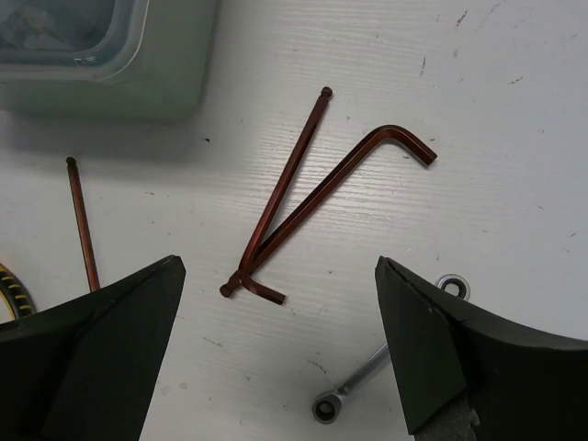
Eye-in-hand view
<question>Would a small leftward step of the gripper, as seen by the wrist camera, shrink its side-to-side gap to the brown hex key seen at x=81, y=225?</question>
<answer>yes</answer>
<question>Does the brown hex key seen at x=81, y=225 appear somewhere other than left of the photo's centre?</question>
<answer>no</answer>
